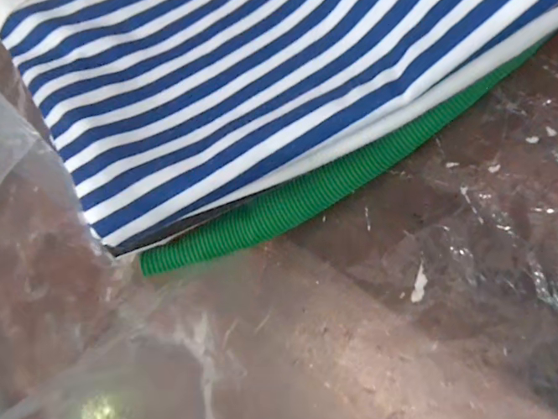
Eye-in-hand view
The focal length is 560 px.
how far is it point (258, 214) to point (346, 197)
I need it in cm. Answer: 3.5cm
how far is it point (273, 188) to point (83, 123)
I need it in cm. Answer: 6.6cm
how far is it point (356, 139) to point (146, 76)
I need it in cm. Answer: 7.8cm
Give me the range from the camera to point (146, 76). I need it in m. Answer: Estimated at 0.197m.
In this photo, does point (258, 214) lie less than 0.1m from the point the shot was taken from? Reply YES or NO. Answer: NO
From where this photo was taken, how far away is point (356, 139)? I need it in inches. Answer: Point (356, 139) sits about 6.6in away.
